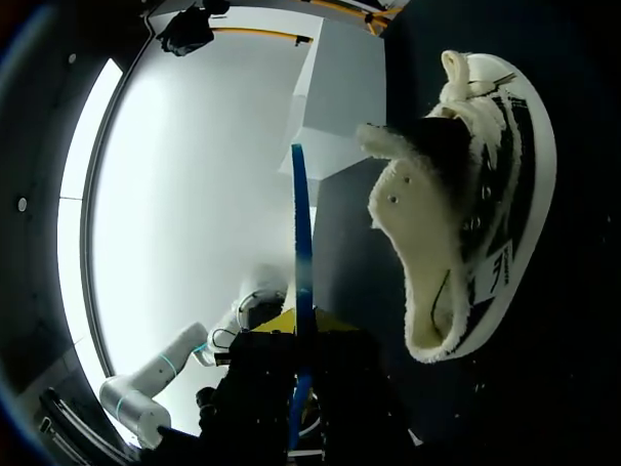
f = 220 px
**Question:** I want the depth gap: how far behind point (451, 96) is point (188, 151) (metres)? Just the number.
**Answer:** 1.194

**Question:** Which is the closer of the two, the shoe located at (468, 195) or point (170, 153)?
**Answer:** shoe located at (468, 195)

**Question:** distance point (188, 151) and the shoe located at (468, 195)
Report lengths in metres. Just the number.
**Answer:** 1.636

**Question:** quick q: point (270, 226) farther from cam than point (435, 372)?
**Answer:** yes

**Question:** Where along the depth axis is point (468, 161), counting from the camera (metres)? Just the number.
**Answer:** 0.077

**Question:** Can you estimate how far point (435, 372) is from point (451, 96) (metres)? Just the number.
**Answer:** 0.238

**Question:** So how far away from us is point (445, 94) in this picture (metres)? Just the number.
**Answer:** 0.097

